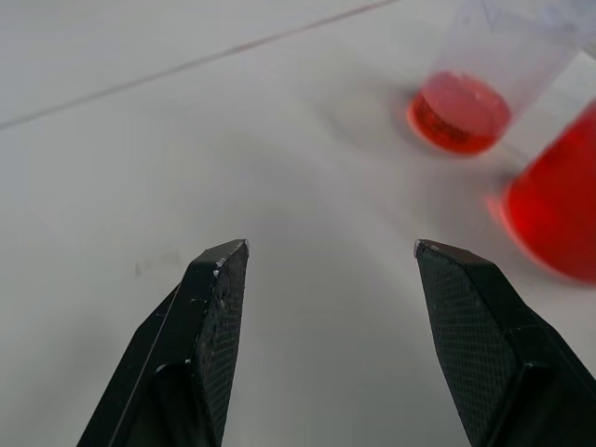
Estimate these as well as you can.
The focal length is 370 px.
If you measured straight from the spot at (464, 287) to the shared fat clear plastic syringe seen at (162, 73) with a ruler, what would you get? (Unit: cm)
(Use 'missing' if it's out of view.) missing
Let me know the depth of the spot at (419, 115). (Unit: cm) ~24.8 cm
